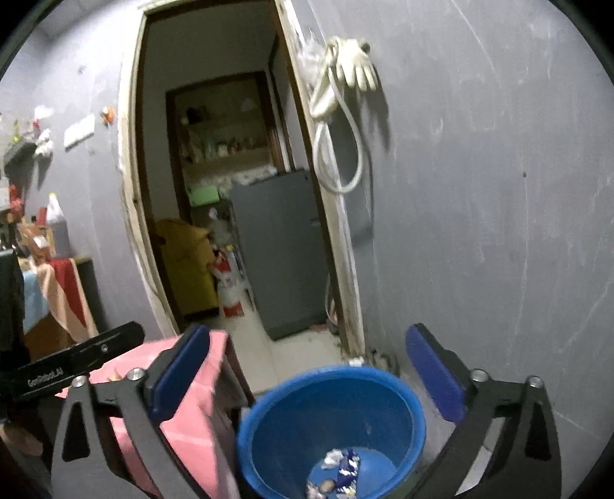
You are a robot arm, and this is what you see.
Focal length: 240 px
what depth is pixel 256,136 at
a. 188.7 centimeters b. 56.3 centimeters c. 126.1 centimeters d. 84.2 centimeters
a.
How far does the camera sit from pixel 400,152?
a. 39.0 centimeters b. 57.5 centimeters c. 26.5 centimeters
b.
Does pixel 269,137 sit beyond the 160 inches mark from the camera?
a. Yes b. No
b.
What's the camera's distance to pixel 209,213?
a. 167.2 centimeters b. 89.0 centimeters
a.
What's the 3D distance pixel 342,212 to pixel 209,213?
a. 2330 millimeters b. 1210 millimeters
b.
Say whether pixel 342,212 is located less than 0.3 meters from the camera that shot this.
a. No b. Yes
a.
